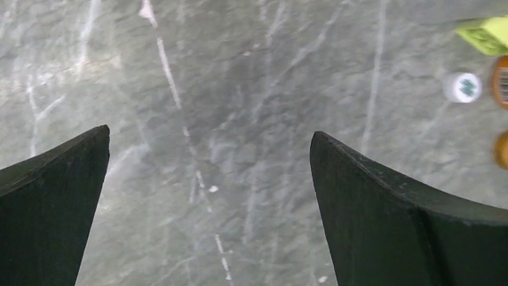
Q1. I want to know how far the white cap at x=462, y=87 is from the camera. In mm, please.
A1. Approx. 327 millimeters

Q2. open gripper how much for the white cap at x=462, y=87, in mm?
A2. Approx. 34 millimeters

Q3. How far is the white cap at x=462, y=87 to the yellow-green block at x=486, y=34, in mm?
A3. Approx. 52 millimeters

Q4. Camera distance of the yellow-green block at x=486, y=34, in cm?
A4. Approx. 31.5 centimeters

